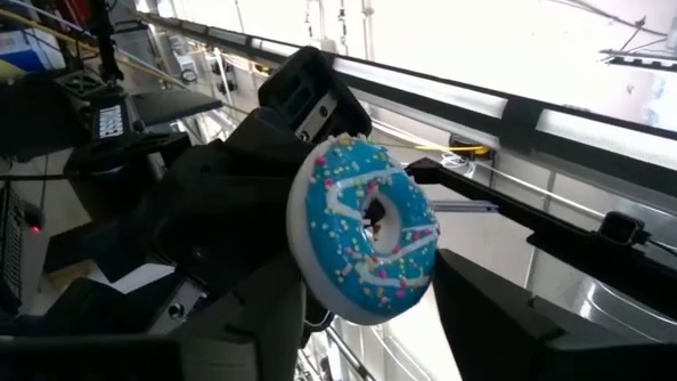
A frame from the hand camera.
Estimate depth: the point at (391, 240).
9.3 cm.
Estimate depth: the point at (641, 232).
50.6 cm.
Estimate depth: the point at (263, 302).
7.0 cm.
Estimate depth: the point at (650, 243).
52.3 cm.
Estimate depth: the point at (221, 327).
6.0 cm.
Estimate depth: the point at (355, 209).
8.6 cm.
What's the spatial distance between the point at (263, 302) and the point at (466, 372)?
5.1 cm.
